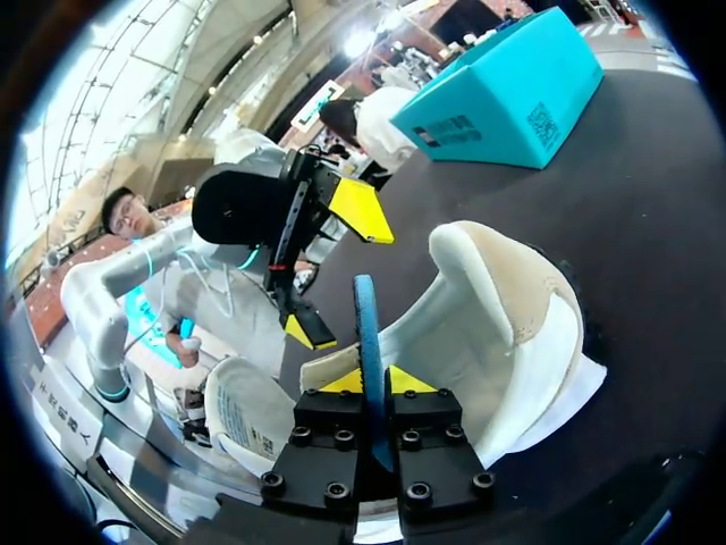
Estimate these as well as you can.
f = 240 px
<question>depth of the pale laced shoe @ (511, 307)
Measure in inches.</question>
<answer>Roughly 2.6 inches.</answer>
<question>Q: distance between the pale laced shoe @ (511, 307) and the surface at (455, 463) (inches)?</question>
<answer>About 1.9 inches.</answer>
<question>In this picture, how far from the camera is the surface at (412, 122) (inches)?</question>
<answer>Roughly 14.7 inches.</answer>
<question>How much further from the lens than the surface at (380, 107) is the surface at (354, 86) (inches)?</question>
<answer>Looks like 148.1 inches.</answer>
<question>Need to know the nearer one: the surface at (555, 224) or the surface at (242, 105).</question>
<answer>I'd say the surface at (555, 224).</answer>
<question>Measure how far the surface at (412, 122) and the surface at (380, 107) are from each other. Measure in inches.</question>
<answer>25.6 inches</answer>
